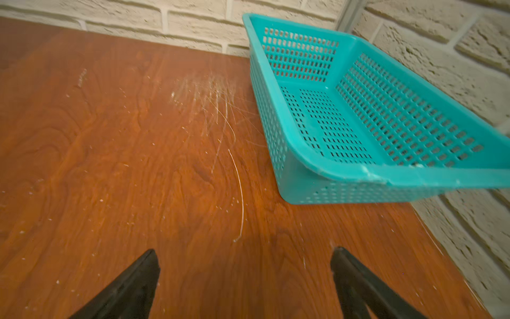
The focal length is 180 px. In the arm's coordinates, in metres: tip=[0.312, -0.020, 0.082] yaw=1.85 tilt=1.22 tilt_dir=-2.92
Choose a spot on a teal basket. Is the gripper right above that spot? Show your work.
Teal basket: pixel (369, 137)
Going straight down, the gripper lands at: (232, 284)
Offset right in the image ~ 0.236 m
Offset up in the image ~ 0.210 m
Image right, in the arm's axes = (cos(yaw), sin(yaw)) = (cos(1.85), sin(1.85)) = (-0.276, 0.961)
Image up, in the arm's axes = (-sin(yaw), cos(yaw)) = (-0.961, -0.276)
Move = offset right * image right + offset up * image up = 0.236 * (-0.276, 0.961) + 0.210 * (-0.961, -0.276) = (-0.267, 0.169) m
Goal = tip + move = (0.312, -0.020) + (-0.267, 0.169) = (0.045, 0.149) m
Distance to move = sqrt((-0.267)**2 + 0.169**2) = 0.316 m
Lined up (within 0.02 m)? 0.316 >= 0.02, so no
